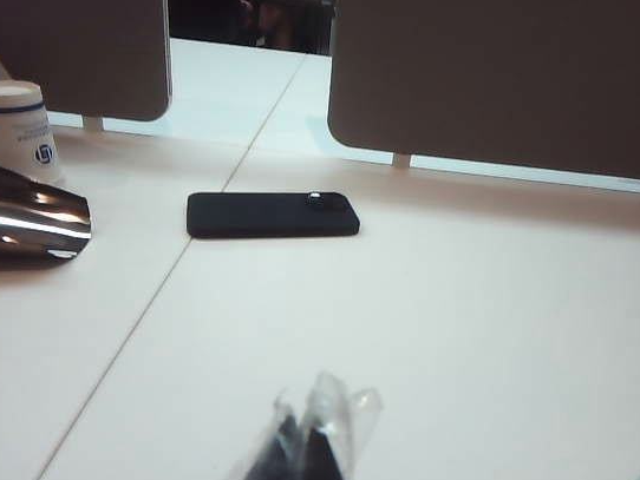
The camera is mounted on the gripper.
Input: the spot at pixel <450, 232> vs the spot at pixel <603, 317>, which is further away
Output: The spot at pixel <450, 232>
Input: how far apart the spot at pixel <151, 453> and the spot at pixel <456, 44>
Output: Approximately 20.4 in
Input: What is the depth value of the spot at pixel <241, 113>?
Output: Approximately 32.8 in
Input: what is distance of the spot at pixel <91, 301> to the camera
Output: Approximately 15.7 in
